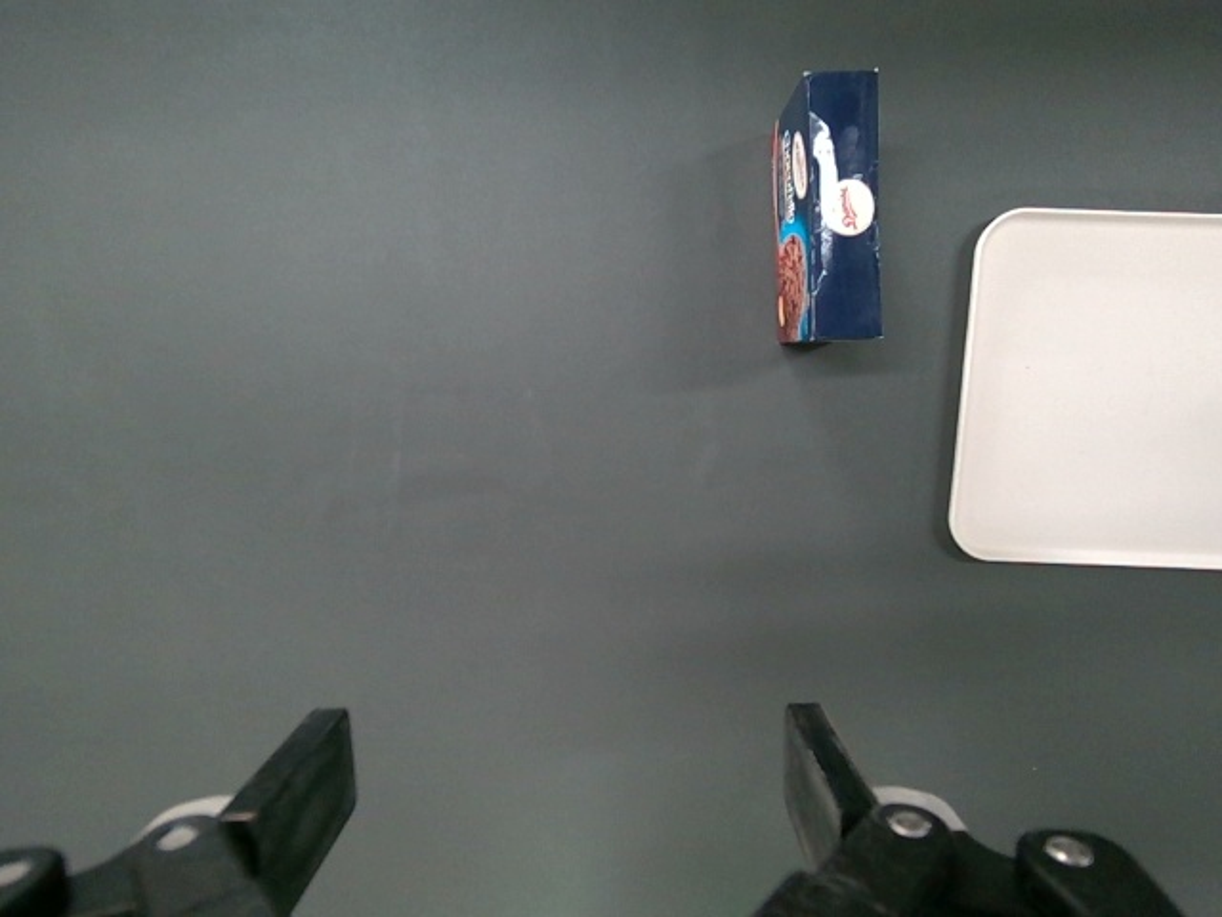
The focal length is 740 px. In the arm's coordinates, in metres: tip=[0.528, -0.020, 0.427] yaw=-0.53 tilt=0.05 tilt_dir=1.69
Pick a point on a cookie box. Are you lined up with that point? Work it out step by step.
Cookie box: pixel (833, 209)
Where the gripper would land: (615, 471)
Offset right in the picture ≈ 0.135 m
Offset up in the picture ≈ 0.169 m
Picture right, in the arm's axes = (cos(yaw), sin(yaw)) = (cos(-0.53), sin(-0.53)) = (0.863, -0.506)
Picture up, in the arm's axes = (-sin(yaw), cos(yaw)) = (0.506, 0.863)
Move = offset right · picture right + offset up · picture up = 0.135 · (0.863, -0.506) + 0.169 · (0.506, 0.863) = (0.202, 0.078) m
New position = tip + move = (0.528, -0.020) + (0.202, 0.078) = (0.730, 0.058) m
Length of the move = √(0.202² + 0.078²) = 0.217 m
Lined up (within 0.02 m)? 0.217 ≥ 0.02, so no
